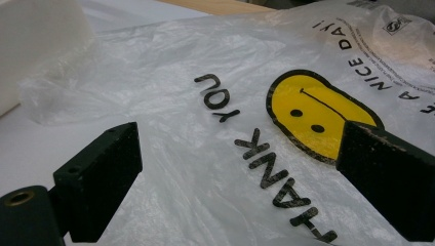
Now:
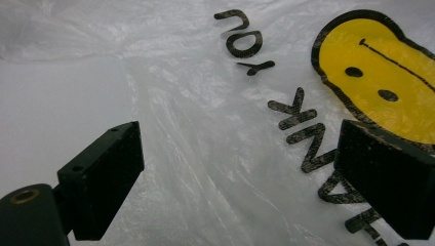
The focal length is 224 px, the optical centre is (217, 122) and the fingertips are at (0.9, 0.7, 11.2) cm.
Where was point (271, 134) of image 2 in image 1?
[237, 163]
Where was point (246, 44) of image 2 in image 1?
[218, 99]
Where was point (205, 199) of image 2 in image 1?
[193, 212]
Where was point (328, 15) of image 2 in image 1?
[274, 75]
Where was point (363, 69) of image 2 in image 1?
[303, 110]
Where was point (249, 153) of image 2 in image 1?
[222, 177]
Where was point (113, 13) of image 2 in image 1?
[120, 84]
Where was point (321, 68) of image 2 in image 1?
[273, 112]
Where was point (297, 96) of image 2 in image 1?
[254, 135]
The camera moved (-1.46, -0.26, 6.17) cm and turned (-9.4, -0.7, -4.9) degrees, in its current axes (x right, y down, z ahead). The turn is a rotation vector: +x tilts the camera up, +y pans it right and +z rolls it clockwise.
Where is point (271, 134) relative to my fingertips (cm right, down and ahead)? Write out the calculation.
Same point in image 1: (237, 163)
Lens distortion: small
With the camera's turn undone = (237, 163) rotated by (9.4, 0.7, 4.9) degrees = (237, 128)
Disparity in x = 237 - 271 = -34 px
Pixels from centre = 237 - 217 = 20 px
Depth = (focal length * move right - pixels from centre * move ahead) / disparity = (224 * (-1.46) - 20 * 6.17) / (-34) = (-327.04 - 123.4) / (-34) = -450.44 / (-34) = 13.2 cm
Right of the camera = (x - centre x) * depth / focal length = (271 - 217) * 13.2 / 224 = 3.2 cm
Down from the camera = (y - centre y) * depth / focal length = (134 - 122) * 13.2 / 224 = 0.7 cm
Offset = (right, down, depth) - fingertips = (3.2, 0.7, 13.2) - (0.9, 0.7, 11.2) = (2.3, 0.0, 2.0) cm
Between the fingers? no
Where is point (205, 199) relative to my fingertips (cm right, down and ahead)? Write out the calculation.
Same point in image 1: (193, 212)
Lens distortion: small
With the camera's turn undone = (193, 212) rotated by (9.4, 0.7, 4.9) degrees = (191, 169)
Disparity in y = 169 - 199 = -30 px
Pixels from centre = 169 - 122 = 47 px
Depth = (focal length * move down - pixels from centre * move ahead) / disparity = (224 * (-0.26) - 47 * 6.17) / (-30) = (-58.24 - 289.99) / (-30) = -348.23 / (-30) = 11.6 cm
Right of the camera = (x - centre x) * depth / focal length = (205 - 217) * 11.6 / 224 = -0.6 cm
Down from the camera = (y - centre y) * depth / focal length = (199 - 122) * 11.6 / 224 = 4.0 cm
Offset = (right, down, depth) - fingertips = (-0.6, 4.0, 11.6) - (0.9, 0.7, 11.2) = (-1.5, 3.3, 0.4) cm
Between the fingers? no
